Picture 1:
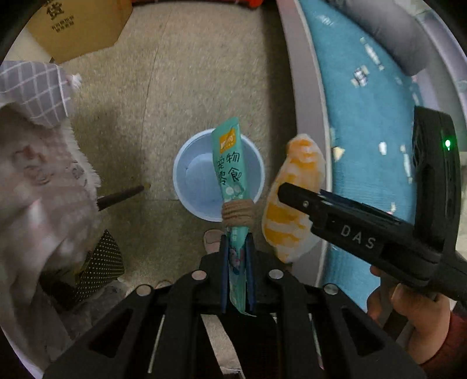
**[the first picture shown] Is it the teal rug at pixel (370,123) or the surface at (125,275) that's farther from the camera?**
the surface at (125,275)

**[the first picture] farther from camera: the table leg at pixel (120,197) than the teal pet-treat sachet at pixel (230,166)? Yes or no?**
yes

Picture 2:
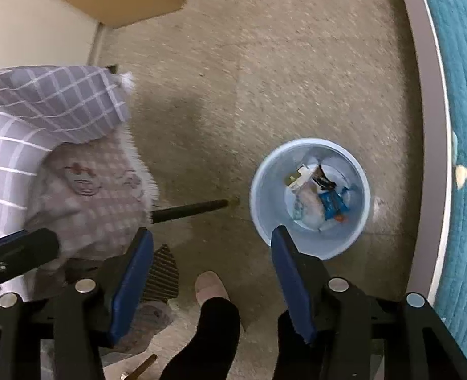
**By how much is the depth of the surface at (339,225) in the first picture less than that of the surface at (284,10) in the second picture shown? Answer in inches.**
28.3 inches

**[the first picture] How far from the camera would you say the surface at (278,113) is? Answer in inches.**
29.9 inches

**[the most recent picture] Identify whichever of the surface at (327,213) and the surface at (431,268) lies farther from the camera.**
the surface at (327,213)

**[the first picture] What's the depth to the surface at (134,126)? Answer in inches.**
24.1 inches

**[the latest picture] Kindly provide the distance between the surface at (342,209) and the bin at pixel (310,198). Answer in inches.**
3.9 inches

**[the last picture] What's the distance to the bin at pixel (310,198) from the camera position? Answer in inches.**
29.7 inches

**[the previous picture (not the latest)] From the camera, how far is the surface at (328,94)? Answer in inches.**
13.6 inches

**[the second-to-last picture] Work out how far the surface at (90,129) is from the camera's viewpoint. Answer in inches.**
21.8 inches

